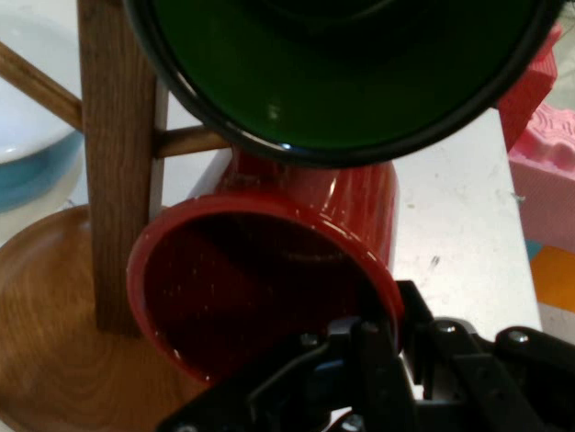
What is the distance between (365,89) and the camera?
0.150 meters

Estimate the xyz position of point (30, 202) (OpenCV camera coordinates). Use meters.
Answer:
(-0.155, -0.008, 0.339)

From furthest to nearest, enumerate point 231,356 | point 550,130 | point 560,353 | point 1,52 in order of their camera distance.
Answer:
point 550,130 > point 231,356 > point 1,52 > point 560,353

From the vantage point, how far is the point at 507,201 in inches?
17.29

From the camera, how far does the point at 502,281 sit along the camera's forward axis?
0.383m

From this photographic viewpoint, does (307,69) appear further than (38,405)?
No

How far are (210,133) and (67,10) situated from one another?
1.226 ft

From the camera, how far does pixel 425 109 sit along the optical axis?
0.451ft

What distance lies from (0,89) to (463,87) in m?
0.362

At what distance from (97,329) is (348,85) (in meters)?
0.203

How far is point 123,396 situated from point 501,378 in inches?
8.20

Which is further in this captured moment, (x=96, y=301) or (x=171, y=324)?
(x=96, y=301)

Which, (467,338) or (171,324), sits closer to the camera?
(467,338)

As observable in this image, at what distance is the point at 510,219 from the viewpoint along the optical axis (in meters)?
0.427

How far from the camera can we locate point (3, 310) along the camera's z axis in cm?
28.1

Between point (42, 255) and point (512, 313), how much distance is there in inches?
11.42

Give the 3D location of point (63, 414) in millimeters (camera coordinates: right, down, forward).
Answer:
(-103, 92, 259)

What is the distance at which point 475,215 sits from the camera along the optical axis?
1.384 feet

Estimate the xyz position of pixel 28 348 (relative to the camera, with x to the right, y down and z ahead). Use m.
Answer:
(-0.127, 0.065, 0.274)

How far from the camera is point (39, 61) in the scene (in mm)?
420

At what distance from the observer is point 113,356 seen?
283 mm

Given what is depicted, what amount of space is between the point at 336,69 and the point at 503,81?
0.162 ft

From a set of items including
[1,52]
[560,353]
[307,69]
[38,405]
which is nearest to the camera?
[560,353]
